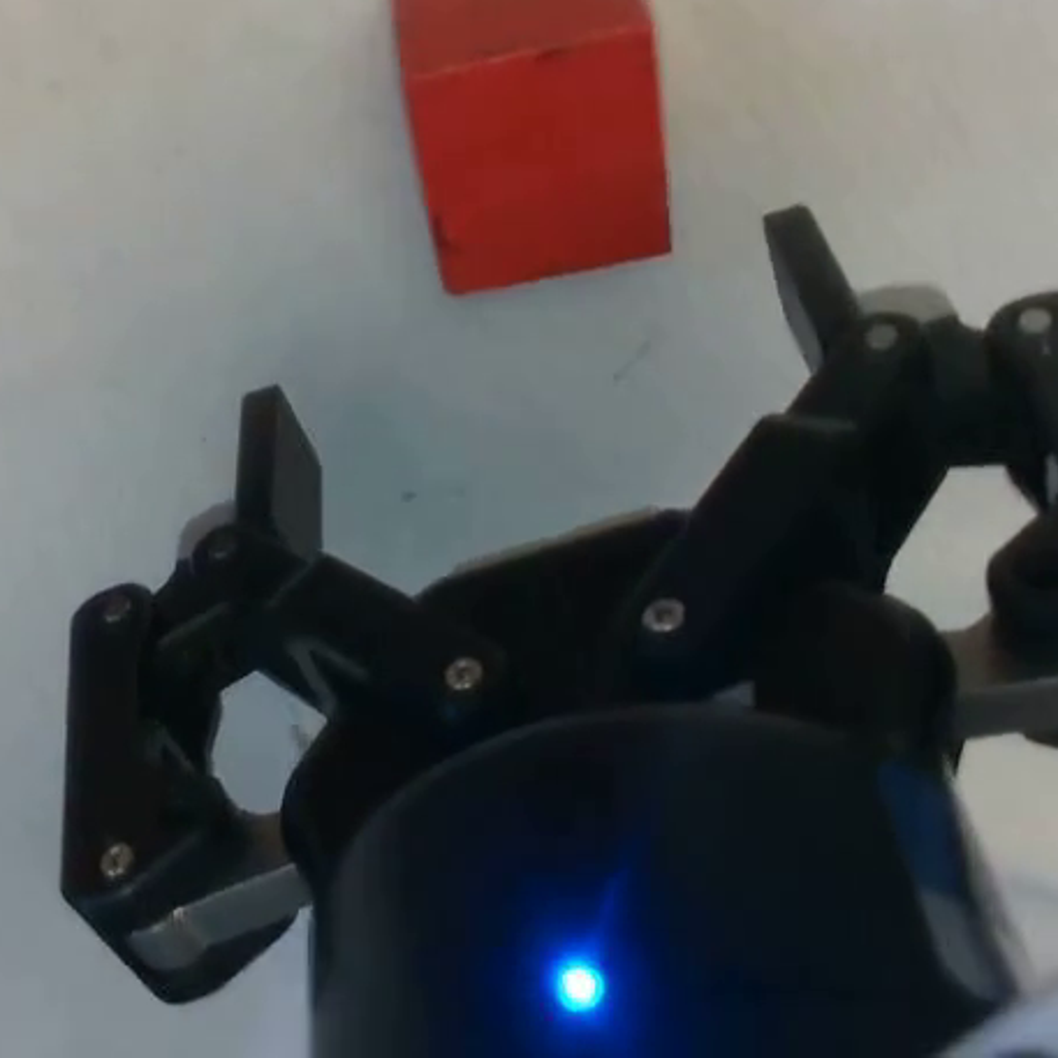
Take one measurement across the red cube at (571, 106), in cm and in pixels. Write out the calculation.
Physical size ≈ 4.7 cm
Edges: (410, 139), (660, 89)
Size in pixels = sqrt((660 - 410)^2 + (139 - 89)^2) = 255 px
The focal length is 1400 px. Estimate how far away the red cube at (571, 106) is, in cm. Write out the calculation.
Depth = focal length * physical size / size in pixels = 1400 * 4.7 / 255 = 25.8 cm
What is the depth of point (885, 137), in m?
0.326
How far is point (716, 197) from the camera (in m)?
0.335
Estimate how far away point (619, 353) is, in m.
0.362
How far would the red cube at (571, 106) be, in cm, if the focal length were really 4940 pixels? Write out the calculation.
Depth = focal length * physical size / size in pixels = 4940 * 4.7 / 255 = 91.1 cm
